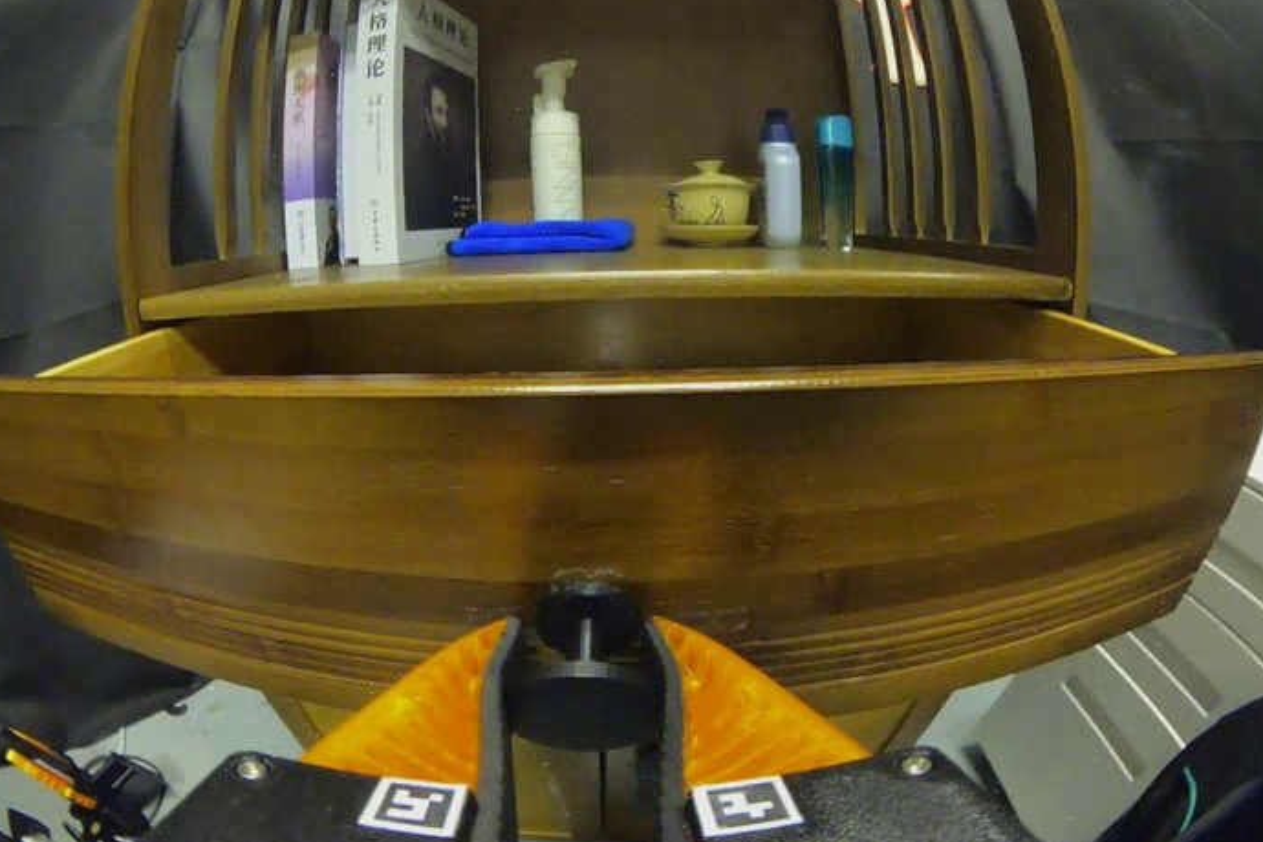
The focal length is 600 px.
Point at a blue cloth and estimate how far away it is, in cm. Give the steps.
Position in the image: (553, 235)
Edges: (456, 239), (631, 234)
Size in the image = sqrt((631 - 456)^2 + (239 - 234)^2) = 175 px
Physical size ≈ 14.0 cm
Distance from the camera = focal length * physical size / size in the image = 600 * 14.0 / 175 = 48.0 cm
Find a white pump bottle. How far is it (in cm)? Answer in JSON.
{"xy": [553, 121], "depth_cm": 47.4}
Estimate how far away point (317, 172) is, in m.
0.428
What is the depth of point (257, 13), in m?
0.337
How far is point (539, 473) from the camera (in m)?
0.147
